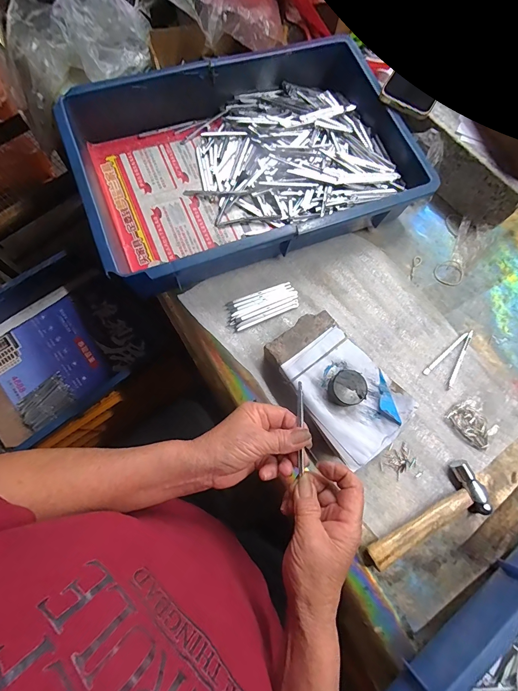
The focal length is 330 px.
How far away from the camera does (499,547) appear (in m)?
0.377

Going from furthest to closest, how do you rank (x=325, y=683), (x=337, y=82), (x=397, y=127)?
(x=337, y=82)
(x=397, y=127)
(x=325, y=683)

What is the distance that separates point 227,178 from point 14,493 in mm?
438

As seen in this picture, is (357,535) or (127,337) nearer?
(357,535)

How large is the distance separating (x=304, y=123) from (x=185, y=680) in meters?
0.595

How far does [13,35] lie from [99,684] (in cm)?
80.6

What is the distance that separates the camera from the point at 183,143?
48.4 centimetres

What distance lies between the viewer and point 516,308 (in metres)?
0.461

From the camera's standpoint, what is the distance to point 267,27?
0.469 metres

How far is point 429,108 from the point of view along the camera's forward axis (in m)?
0.435

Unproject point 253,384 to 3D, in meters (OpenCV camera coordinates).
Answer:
(-0.007, 0.049, 0.416)

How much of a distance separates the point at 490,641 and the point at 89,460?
15.31 inches

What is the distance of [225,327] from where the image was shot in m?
0.422

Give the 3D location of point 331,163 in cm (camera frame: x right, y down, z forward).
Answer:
(10.2, -25.6, 46.2)

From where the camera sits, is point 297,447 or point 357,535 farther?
point 297,447

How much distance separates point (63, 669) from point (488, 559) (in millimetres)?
420

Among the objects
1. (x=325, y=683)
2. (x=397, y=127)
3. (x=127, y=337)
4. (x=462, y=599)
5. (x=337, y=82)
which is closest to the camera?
(x=325, y=683)

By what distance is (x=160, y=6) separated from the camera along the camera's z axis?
523mm

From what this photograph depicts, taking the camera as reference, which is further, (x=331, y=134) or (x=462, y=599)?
(x=331, y=134)

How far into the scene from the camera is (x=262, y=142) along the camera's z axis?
47.2cm

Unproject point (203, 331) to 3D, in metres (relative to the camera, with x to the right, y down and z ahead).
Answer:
(-0.072, -0.018, 0.428)

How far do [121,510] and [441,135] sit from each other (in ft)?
1.918

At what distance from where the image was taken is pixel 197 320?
418 millimetres
